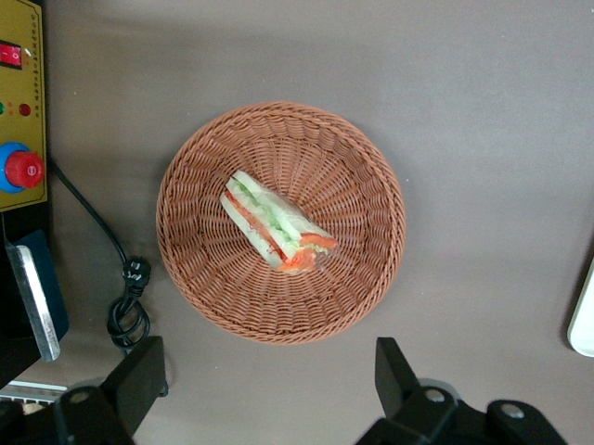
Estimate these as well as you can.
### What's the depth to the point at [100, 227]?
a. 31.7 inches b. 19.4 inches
b. 19.4 inches

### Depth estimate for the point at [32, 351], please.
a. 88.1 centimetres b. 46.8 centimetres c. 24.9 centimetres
b. 46.8 centimetres

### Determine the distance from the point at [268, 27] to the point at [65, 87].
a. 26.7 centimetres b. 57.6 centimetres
a. 26.7 centimetres

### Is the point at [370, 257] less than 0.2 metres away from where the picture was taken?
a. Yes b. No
b. No

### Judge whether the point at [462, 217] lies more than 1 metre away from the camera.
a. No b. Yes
a. No

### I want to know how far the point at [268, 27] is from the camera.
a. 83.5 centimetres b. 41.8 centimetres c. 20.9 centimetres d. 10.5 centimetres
b. 41.8 centimetres

